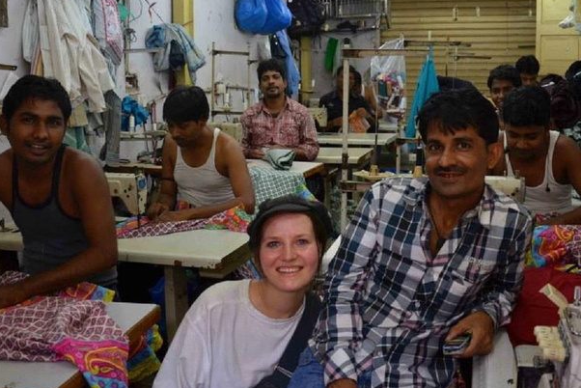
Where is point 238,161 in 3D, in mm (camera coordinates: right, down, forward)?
(-256, -160, 3563)

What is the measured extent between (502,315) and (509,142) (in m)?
1.42

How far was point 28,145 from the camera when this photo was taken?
2.33 m

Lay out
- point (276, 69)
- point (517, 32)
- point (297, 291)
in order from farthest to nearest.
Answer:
point (517, 32) → point (276, 69) → point (297, 291)

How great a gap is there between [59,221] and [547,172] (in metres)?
1.97

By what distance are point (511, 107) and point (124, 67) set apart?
134 inches

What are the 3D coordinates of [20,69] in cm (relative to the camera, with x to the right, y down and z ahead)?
(-158, -72, 423)

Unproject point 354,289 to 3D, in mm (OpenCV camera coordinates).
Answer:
(166, 246, 1860)

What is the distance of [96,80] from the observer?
4.30 metres

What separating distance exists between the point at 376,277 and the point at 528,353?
0.44 m

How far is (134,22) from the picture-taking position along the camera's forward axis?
18.6 ft

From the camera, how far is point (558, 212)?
3090 mm

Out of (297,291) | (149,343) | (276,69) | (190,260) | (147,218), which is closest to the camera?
(297,291)

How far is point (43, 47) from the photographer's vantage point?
415cm

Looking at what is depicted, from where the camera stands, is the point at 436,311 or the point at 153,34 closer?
the point at 436,311

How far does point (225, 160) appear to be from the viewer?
3.58 m

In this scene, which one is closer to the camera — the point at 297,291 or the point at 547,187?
the point at 297,291

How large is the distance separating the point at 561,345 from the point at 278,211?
80 cm

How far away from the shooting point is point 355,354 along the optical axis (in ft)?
5.83

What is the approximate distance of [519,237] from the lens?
181 cm

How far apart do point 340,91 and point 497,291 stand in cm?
689

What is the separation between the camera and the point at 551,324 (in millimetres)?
1731

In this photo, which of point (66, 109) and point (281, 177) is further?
point (281, 177)
